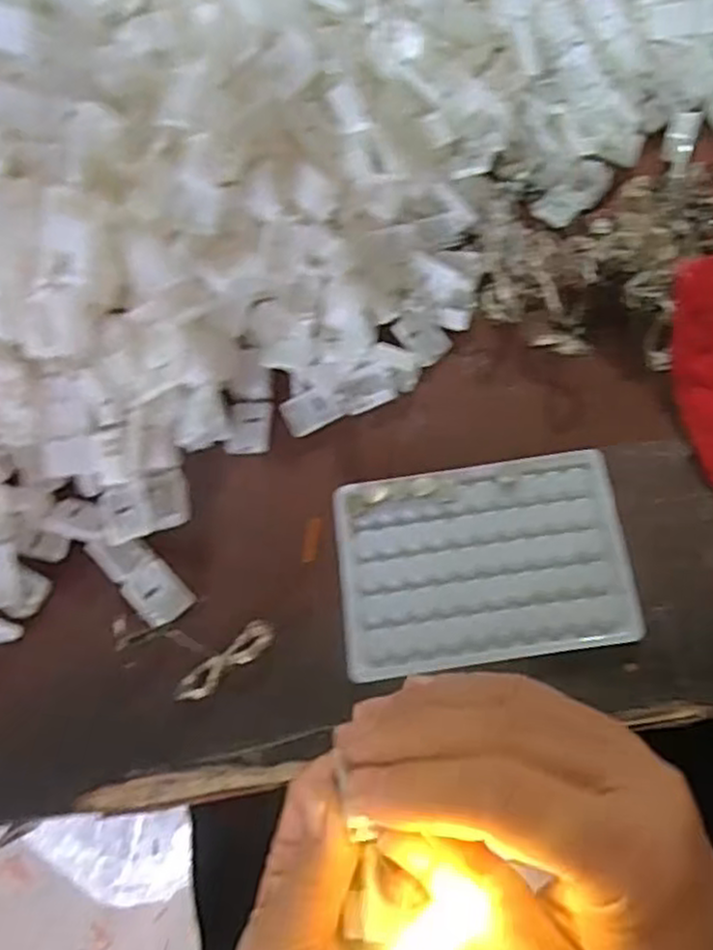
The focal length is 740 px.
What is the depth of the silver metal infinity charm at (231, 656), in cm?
33.3
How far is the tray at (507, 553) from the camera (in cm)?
34.7
